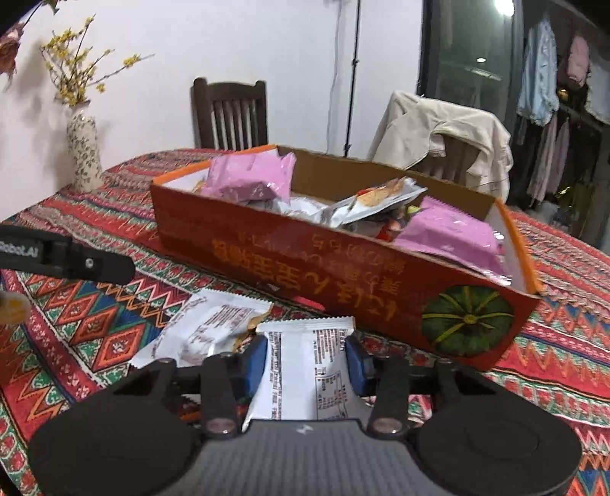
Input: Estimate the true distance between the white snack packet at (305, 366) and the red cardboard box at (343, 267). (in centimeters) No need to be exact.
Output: 7
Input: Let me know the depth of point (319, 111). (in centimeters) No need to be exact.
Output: 145
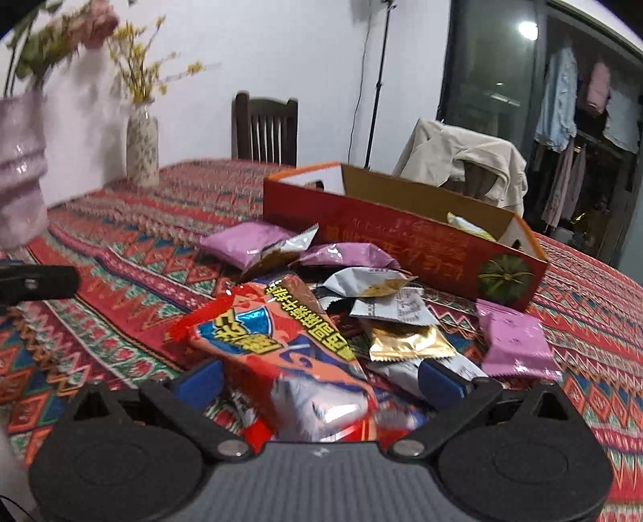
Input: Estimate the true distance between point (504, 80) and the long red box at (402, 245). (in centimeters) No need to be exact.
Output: 208
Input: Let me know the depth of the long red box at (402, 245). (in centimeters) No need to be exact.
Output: 29
